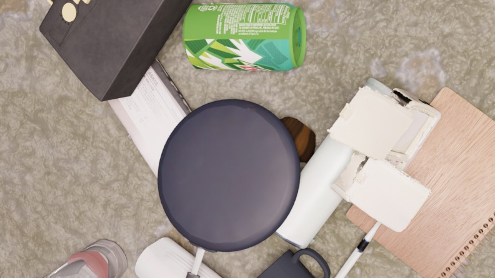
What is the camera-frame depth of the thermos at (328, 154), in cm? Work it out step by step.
Opposite edges: (372, 78), (294, 246)
True size across the view ≈ 23.8 cm
Size in pixels = √((372 − 294)² + (246 − 78)²) = 185 px
Focal length ≈ 570 px
Depth = focal length × true size ÷ size in pixels = 570 × 23.8 ÷ 185 = 73.3 cm
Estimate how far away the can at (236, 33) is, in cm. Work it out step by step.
Opposite edges: (182, 37), (306, 37)
True size across the view ≈ 15.9 cm
Size in pixels = 306 − 182 = 124 px
Depth = focal length × true size ÷ size in pixels = 570 × 15.9 ÷ 124 = 73.1 cm
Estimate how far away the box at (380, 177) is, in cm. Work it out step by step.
Opposite edges: (392, 92), (392, 230)
True size across the view ≈ 15.3 cm
Size in pixels = 230 − 92 = 138 px
Depth = focal length × true size ÷ size in pixels = 570 × 15.3 ÷ 138 = 63.2 cm
